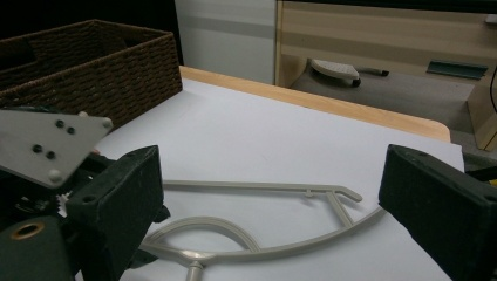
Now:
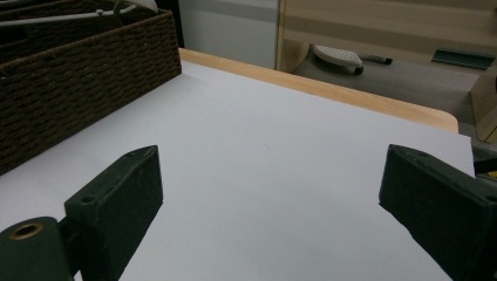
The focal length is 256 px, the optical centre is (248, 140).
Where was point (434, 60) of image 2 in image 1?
[429, 71]
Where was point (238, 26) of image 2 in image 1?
[237, 43]
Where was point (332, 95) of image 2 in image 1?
[328, 108]
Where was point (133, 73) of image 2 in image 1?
[136, 91]
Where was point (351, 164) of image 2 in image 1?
[346, 174]
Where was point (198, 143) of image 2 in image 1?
[199, 157]
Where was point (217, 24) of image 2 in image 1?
[216, 41]
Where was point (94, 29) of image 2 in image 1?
[99, 50]
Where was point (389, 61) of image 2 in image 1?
[386, 73]
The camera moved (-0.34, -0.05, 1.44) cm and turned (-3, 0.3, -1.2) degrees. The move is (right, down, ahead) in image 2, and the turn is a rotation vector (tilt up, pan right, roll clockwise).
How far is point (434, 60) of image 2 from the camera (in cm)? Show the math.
In image 1: (429, 71)
Lens distortion: small
With the camera's turn undone = (429, 71) rotated by (3, -0.3, 1.2) degrees = (431, 61)
Parallax in x = 431 − 434 = -3 px, too small to triangulate
Estimated depth ≈ 119.8 cm
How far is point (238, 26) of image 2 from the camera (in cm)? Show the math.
In image 1: (237, 43)
Lens distortion: small
With the camera's turn undone = (237, 43) rotated by (3, -0.3, 1.2) degrees = (238, 27)
Parallax in y = 27 − 26 = 1 px, too small to triangulate
Estimated depth ≈ 158.8 cm
